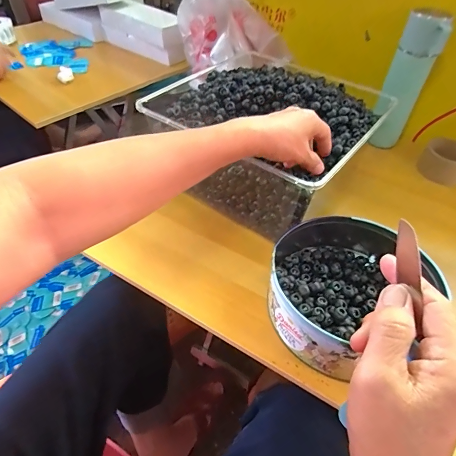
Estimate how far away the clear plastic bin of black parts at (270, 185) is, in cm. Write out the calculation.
Edges: (150, 93), (303, 220)
Physical size ≈ 32.4 cm
Size in pixels = sqrt((303 - 150)^2 + (220 - 93)^2) = 199 px
Focal length ≈ 340 px
Depth = focal length * physical size / size in pixels = 340 * 32.4 / 199 = 55.4 cm
